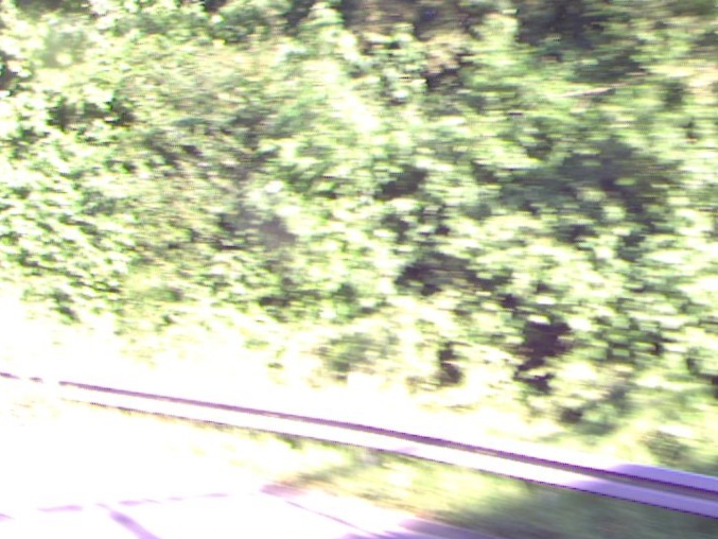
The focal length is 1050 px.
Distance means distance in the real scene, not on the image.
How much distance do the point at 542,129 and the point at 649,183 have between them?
1.86 m

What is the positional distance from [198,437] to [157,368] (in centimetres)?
343

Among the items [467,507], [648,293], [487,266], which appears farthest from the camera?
[487,266]

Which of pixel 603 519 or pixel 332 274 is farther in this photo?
pixel 332 274

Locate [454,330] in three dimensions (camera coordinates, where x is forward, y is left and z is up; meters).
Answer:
(13.00, -1.20, -0.73)

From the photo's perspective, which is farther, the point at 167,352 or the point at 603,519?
the point at 167,352

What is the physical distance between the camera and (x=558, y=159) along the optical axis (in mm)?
13493

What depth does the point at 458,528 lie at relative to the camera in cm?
905

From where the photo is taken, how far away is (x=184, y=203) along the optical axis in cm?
1663

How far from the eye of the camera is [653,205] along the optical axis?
12.3m

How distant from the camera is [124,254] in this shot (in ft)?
57.7

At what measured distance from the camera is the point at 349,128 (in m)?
14.7

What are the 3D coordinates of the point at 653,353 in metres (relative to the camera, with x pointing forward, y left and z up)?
(12.22, -3.55, -0.96)

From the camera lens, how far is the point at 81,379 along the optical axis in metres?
15.0

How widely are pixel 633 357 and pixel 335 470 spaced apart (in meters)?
4.04

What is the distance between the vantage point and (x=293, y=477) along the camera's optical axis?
33.9 feet

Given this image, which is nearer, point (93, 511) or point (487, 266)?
point (93, 511)

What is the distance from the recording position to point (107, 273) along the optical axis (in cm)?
1754

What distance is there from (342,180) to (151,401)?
14.4 ft

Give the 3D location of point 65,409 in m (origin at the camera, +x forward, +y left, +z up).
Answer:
(12.82, 3.39, -1.60)

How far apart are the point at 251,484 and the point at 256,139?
7.05 m

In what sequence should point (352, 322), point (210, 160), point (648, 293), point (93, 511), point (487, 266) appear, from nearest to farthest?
point (93, 511) < point (648, 293) < point (487, 266) < point (352, 322) < point (210, 160)

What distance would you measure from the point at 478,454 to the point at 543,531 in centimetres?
106
